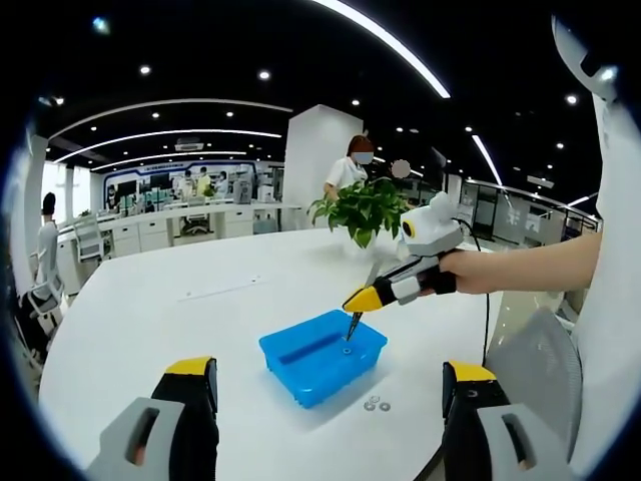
- distance camera the point at (268,201)
A rough figure will do.
- About 325 cm.
- distance camera the point at (221,211)
A rough figure will do.
- About 233 cm.
- What distance is the point at (342,427) from the camera at? A rough figure will do.
- About 20 cm.
- Let me know the depth of the container at (291,351). A rough figure will do.
- About 32 cm.
- Is the loose washers at (383,406) less than 40 cm away from where the picture was taken?
- Yes.
- Relative to the camera, is the point at (224,331) farther off than the point at (352,130)?
- No.
- What's the depth to the point at (425,355)? A rough figure will do.
- About 34 cm.
